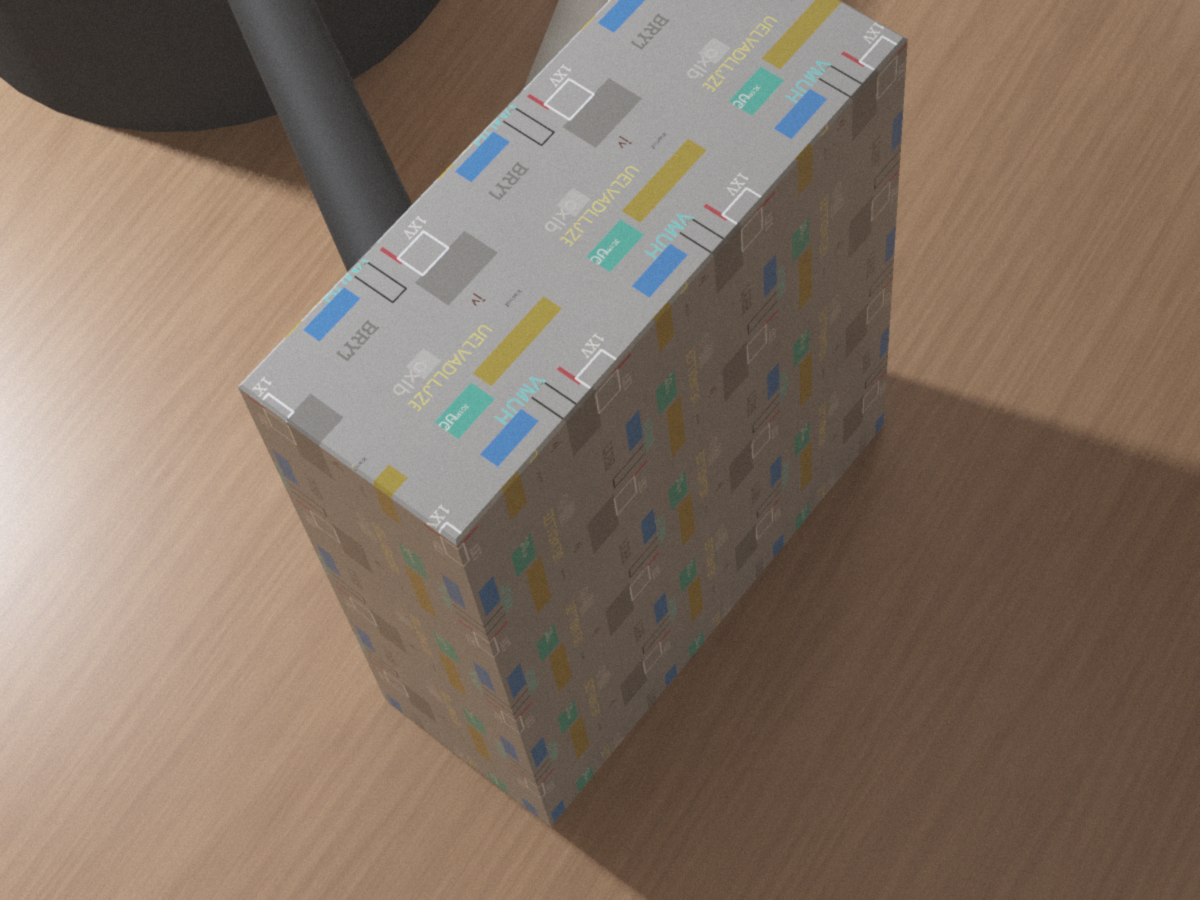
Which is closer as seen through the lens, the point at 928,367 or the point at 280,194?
the point at 928,367

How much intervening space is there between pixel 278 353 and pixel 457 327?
39 millimetres

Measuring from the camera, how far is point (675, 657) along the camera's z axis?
2.055 feet

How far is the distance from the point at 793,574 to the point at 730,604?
0.022 metres

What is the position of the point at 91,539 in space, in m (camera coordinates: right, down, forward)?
(-0.154, 0.027, 0.674)

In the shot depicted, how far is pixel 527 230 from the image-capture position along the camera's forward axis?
0.487m

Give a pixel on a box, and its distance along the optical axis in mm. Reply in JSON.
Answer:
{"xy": [600, 373], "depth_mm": 469}

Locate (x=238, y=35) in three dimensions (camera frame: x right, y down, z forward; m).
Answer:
(-0.114, -0.130, 0.700)

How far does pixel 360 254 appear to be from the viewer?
21.37 inches

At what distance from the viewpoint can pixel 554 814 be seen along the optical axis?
616mm

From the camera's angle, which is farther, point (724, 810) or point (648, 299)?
point (724, 810)

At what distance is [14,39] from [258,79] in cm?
7.8

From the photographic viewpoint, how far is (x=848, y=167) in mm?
518

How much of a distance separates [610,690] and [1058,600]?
0.138 metres

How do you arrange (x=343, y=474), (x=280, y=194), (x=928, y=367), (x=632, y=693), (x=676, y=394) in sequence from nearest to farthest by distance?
(x=343, y=474) < (x=676, y=394) < (x=632, y=693) < (x=928, y=367) < (x=280, y=194)

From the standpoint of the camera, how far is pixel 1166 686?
62.4cm

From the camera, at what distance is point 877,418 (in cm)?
65.9

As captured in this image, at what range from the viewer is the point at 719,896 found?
23.92 inches
